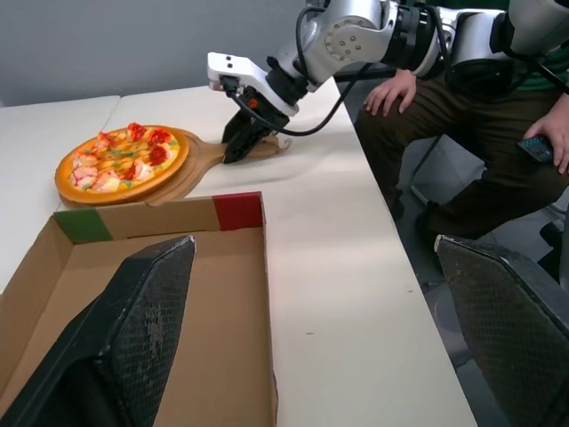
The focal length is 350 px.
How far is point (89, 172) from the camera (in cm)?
40.2
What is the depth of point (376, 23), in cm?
31.9
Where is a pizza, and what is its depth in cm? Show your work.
Pixel: (123, 160)
Edge pixels: (56, 181), (187, 143)
Apparent size = √((187 − 56)² + (181 − 143)²) = 136 px
Real size ≈ 15.3 cm
Distance = focal length × real size ÷ apparent size = 350 × 15.3 ÷ 136 = 39.4 cm
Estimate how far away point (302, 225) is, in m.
0.369
